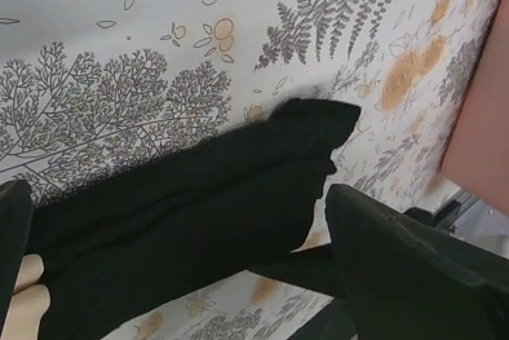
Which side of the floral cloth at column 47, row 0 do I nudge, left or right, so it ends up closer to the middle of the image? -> left
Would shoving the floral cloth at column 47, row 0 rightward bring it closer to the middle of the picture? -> yes
